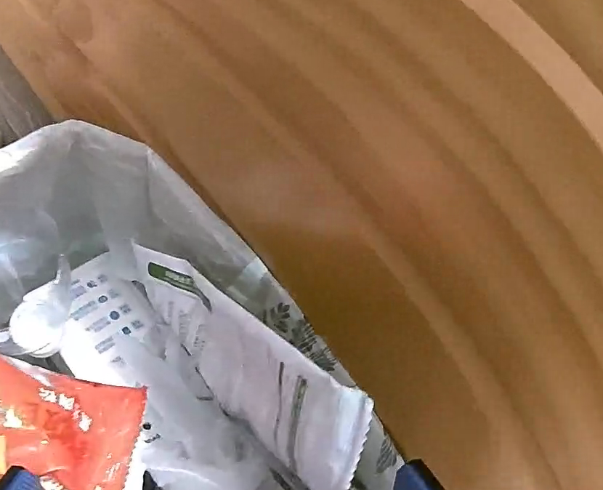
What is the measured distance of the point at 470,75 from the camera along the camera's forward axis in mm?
101

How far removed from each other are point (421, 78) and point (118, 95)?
18.7 centimetres

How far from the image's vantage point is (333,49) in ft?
0.41

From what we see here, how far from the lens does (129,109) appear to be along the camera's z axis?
0.23m

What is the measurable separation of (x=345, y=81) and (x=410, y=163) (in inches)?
1.22

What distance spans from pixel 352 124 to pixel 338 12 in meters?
0.04

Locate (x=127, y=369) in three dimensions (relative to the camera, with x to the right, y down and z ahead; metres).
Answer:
(-0.093, 0.065, 0.220)

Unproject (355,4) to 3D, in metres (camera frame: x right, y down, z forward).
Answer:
(0.018, -0.068, 0.113)

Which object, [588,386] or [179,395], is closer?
[588,386]

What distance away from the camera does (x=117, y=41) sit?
20.5 cm

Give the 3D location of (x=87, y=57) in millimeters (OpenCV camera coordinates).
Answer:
(-122, -123, 237)

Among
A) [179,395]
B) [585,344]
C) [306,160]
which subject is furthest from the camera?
[179,395]

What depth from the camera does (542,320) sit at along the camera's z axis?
0.374ft

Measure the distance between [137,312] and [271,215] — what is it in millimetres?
109

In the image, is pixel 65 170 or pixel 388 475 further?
pixel 65 170

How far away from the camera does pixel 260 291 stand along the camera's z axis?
0.20 meters

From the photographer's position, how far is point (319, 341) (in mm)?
186

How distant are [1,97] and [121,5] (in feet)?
0.97

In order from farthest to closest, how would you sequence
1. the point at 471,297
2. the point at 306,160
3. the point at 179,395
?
the point at 179,395, the point at 306,160, the point at 471,297

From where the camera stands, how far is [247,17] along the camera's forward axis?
0.464 ft

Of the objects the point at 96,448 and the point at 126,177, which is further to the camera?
the point at 126,177

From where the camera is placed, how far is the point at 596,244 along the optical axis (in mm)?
94
